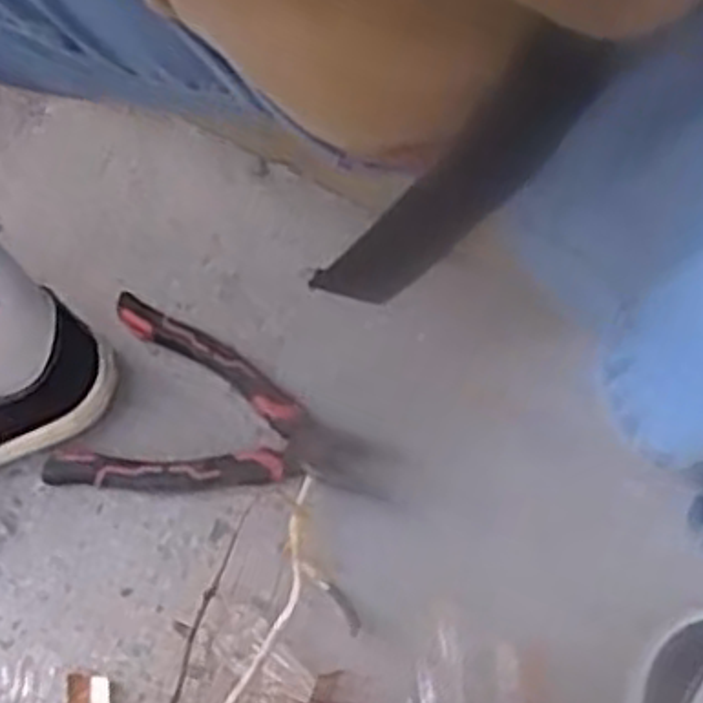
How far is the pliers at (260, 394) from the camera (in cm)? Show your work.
Edge pixels: (43, 479), (391, 457)
Actual span parallel to the image plane ~ 19.8 cm
Span in the image = sqrt((391 - 43)**2 + (479 - 457)**2) = 349 px
Focal length ~ 1160 px
Distance from the camera = focal length * actual span / span in the image = 1160 * 19.8 / 349 = 65.8 cm
